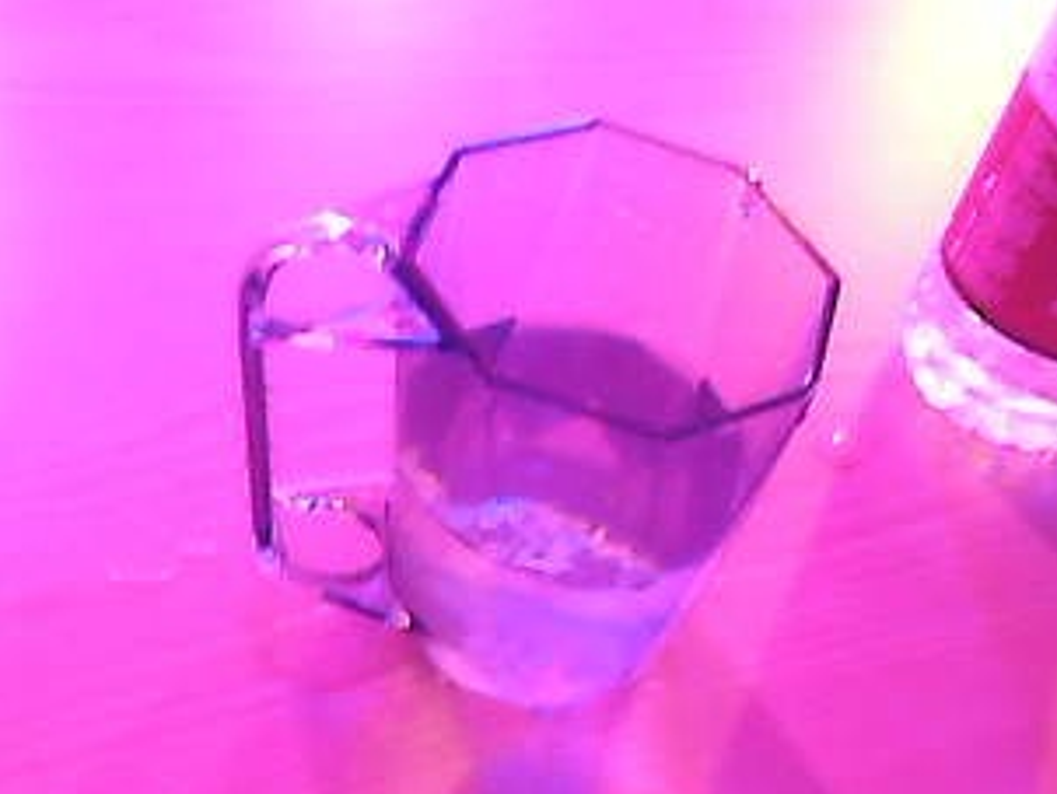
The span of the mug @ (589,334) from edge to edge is 9.9 centimeters.
